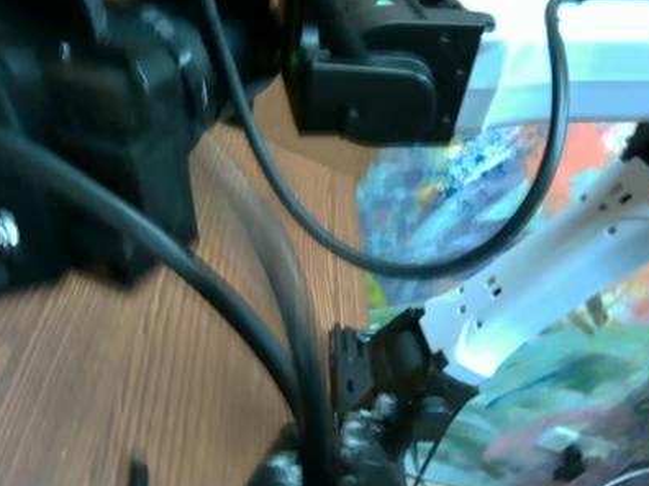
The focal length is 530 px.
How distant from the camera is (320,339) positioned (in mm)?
614

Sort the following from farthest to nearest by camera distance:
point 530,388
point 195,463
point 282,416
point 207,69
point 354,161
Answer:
point 530,388
point 354,161
point 282,416
point 195,463
point 207,69

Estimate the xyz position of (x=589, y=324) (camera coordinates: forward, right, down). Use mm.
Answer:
(1216, 615, 190)

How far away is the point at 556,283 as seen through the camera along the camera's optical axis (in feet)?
1.214

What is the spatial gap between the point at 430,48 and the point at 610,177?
21.3cm

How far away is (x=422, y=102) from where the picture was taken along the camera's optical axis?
0.711 feet

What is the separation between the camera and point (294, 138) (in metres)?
0.912

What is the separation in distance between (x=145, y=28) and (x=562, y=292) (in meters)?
0.319

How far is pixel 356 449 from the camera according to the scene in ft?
0.262

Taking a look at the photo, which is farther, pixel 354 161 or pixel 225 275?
pixel 354 161

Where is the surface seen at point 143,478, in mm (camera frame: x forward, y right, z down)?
(409, -141, 184)

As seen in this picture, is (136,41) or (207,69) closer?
(136,41)

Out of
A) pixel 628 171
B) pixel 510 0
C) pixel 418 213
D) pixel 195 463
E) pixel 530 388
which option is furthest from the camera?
pixel 530 388

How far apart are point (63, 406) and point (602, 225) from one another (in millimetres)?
426

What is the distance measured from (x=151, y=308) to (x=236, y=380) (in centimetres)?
11.3

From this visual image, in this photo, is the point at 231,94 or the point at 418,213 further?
the point at 418,213

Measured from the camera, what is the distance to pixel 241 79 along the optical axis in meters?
0.208

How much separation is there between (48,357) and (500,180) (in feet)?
2.633

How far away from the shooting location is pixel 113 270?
151 mm

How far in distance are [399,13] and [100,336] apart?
1.317ft

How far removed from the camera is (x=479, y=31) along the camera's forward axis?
0.219 meters

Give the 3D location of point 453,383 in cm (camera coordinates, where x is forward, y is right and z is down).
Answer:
(39.9, 9.8, 10.7)

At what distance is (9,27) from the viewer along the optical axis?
154 millimetres
